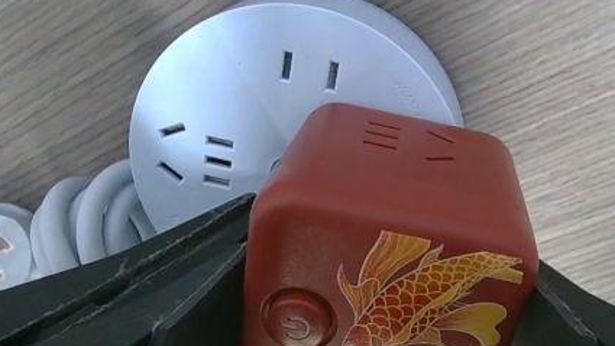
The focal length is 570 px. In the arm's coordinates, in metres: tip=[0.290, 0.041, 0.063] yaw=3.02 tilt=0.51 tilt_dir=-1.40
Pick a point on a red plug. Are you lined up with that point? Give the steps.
Red plug: at (391, 269)
Spot straight below the gripper: (377, 257)
Offset right in the picture ≈ 0.010 m
Offset up in the picture ≈ 0.019 m, ignoring height (the point only appears below the landing spot because of the viewpoint)
Picture right, in the arm's axes = (cos(yaw), sin(yaw)) = (cos(3.02), sin(3.02)) = (-0.993, 0.121)
Picture up, in the arm's axes = (-sin(yaw), cos(yaw)) = (-0.121, -0.993)
Move = offset right × picture right + offset up × picture up = 0.010 × (-0.993, 0.121) + 0.019 × (-0.121, -0.993) = (-0.012, -0.018) m
New position = tip + move = (0.290, 0.041) + (-0.012, -0.018) = (0.278, 0.023) m
Length of the move = √((-0.012)² + (-0.018)²) = 0.022 m
Lined up (within 0.02 m)? 0.022 ≥ 0.02, so no
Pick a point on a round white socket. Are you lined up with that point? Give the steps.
Round white socket: at (233, 89)
Spot straight below the gripper: (377, 257)
Offset right in the picture ≈ -0.043 m
Offset up in the picture ≈ 0.039 m
Picture right, in the arm's axes = (cos(yaw), sin(yaw)) = (cos(3.02), sin(3.02)) = (-0.993, 0.121)
Picture up, in the arm's axes = (-sin(yaw), cos(yaw)) = (-0.121, -0.993)
Move = offset right × picture right + offset up × picture up = -0.043 × (-0.993, 0.121) + 0.039 × (-0.121, -0.993) = (0.038, -0.044) m
New position = tip + move = (0.290, 0.041) + (0.038, -0.044) = (0.328, -0.003) m
Length of the move = √(0.038² + (-0.044)²) = 0.058 m
Lined up (within 0.02 m)? 0.058 ≥ 0.02, so no
